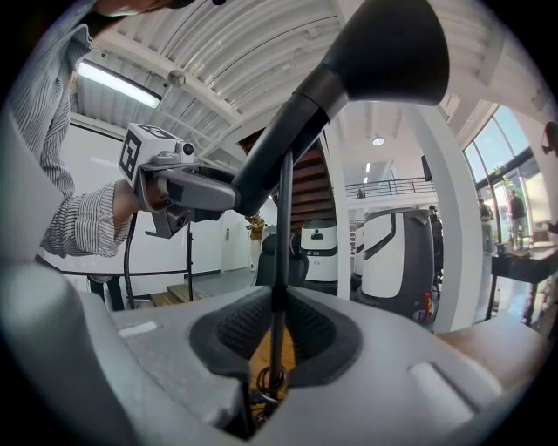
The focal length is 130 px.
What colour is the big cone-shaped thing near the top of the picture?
The cone-shaped thing is black.
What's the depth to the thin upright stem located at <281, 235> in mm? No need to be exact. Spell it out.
one hundred ten millimetres
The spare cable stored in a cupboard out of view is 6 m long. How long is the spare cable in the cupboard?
The spare cable is 6 m long.
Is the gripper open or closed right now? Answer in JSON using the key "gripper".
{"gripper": "closed"}
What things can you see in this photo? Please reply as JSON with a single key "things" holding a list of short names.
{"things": ["gripper fingers", "black cone-shaped object on a dark rod", "person's arm in a striped sleeve", "white cube with black marker patterns", "white and dark rounded machines", "white pillar", "ceiling light", "upper-level railing", "large windows"]}
